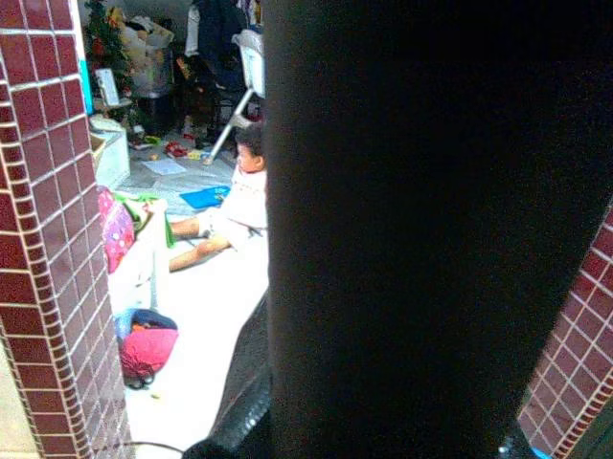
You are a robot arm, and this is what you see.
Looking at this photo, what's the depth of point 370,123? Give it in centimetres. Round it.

6

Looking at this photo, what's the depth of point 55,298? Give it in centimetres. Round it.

47

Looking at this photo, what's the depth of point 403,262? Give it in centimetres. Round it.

7

